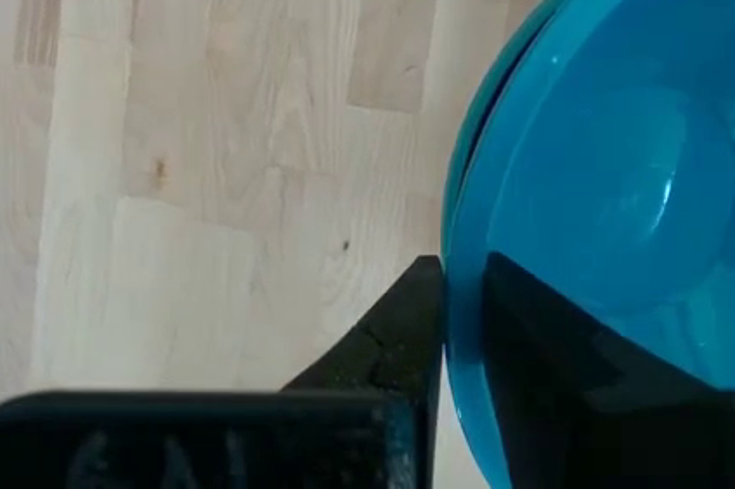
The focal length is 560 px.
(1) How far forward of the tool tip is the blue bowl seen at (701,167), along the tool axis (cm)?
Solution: 5.2 cm
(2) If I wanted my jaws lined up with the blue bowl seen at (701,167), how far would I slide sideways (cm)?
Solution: right by 7.4 cm
